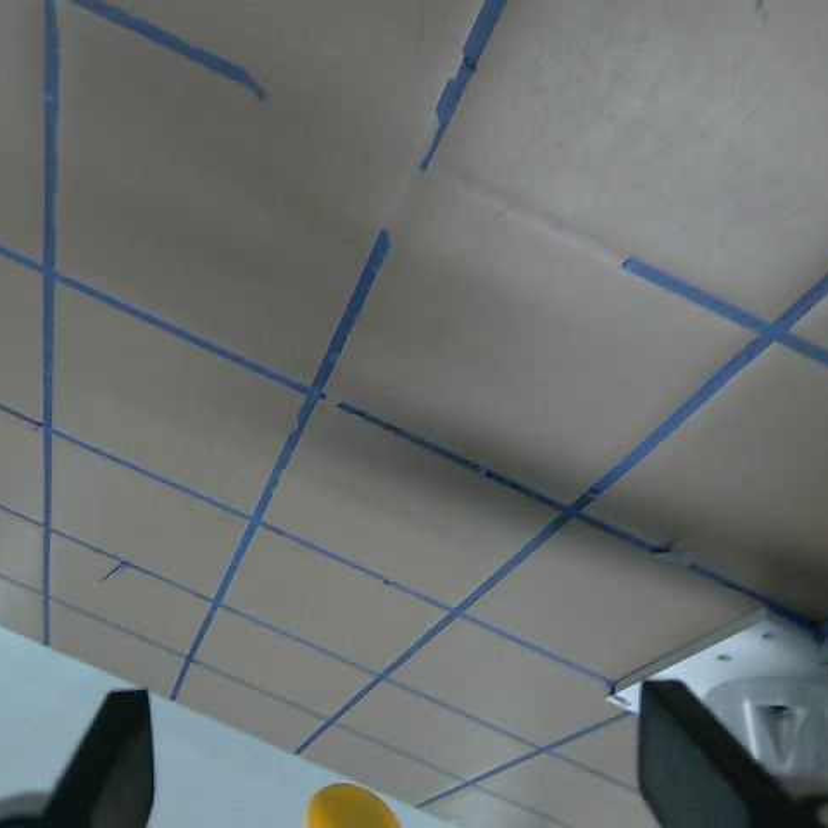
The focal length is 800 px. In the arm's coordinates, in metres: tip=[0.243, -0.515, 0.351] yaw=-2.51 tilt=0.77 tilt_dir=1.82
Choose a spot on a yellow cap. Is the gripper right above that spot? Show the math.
Yellow cap: at (356, 801)
Where the gripper would land: (597, 41)
Gap right in the image ≈ -0.014 m
Gap up in the image ≈ -0.138 m
Image right, in the arm's axes = (cos(yaw), sin(yaw)) = (cos(-2.51), sin(-2.51)) = (-0.807, -0.590)
Image up, in the arm's axes = (-sin(yaw), cos(yaw)) = (0.590, -0.807)
Move = gap right * image right + gap up * image up = -0.014 * (-0.807, -0.590) + (-0.138) * (0.590, -0.807) = (-0.070, 0.120) m
Goal = tip + move = (0.243, -0.515) + (-0.070, 0.120) = (0.173, -0.395) m
Distance to move = sqrt((-0.070)^2 + 0.120^2) = 0.139 m
Lined up (within 0.02 m)? 0.139 >= 0.02, so no
